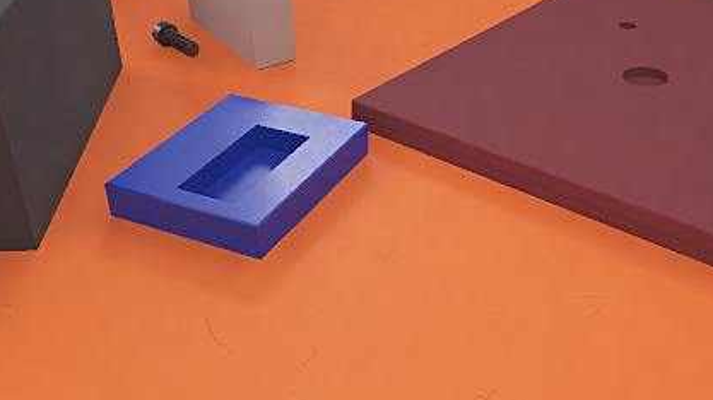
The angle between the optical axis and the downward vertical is 58 deg.
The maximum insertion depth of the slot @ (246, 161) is 0.008 m.
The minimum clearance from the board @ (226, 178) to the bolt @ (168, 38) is 0.054 m.
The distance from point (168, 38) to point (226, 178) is 0.109 m.
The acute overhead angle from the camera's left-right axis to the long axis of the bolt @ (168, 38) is 51 deg.
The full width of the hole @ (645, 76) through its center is 0.015 m.
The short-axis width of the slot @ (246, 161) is 0.019 m.
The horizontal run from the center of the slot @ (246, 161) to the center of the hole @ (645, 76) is 0.140 m.
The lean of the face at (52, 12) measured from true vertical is 0 deg.
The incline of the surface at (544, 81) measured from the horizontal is 0 deg.
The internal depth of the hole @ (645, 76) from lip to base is 0.004 m.
